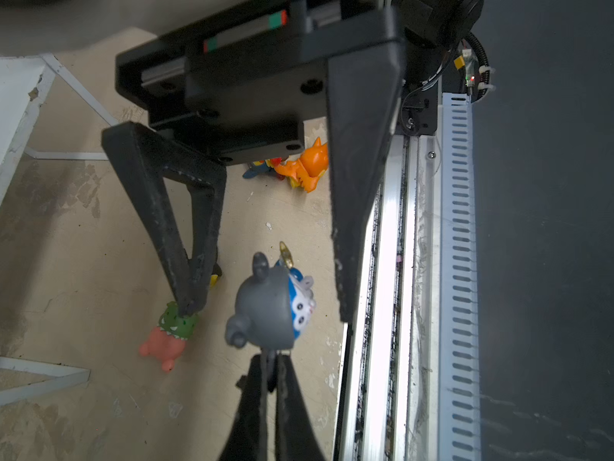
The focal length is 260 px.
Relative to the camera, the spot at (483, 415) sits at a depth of 28.5cm.
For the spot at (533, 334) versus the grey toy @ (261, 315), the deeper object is the spot at (533, 334).
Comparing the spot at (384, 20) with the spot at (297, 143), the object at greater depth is the spot at (297, 143).
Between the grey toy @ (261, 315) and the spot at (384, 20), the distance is 9.0cm.
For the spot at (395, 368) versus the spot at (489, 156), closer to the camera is the spot at (395, 368).
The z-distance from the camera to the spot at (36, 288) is 31.6cm.
